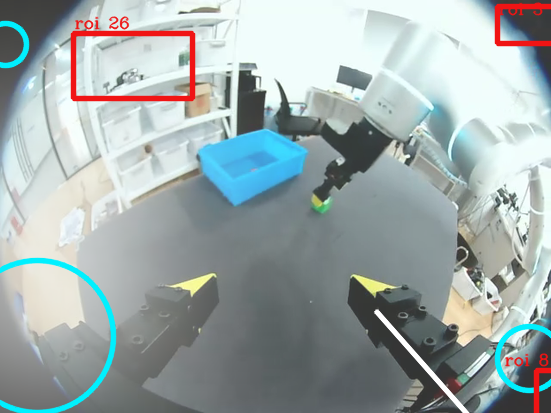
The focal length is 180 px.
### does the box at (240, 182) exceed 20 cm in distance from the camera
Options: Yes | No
Yes

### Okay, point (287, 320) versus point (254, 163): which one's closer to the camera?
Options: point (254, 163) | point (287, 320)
point (287, 320)

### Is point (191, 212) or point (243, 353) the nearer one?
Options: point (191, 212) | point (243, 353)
point (243, 353)

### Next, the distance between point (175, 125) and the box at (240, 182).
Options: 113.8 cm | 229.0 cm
113.8 cm

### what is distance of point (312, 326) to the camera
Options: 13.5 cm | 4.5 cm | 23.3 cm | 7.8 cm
23.3 cm

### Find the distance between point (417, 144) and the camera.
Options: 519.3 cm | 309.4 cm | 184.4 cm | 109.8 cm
184.4 cm

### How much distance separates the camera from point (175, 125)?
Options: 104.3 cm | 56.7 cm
104.3 cm

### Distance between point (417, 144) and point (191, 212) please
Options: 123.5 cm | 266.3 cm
266.3 cm

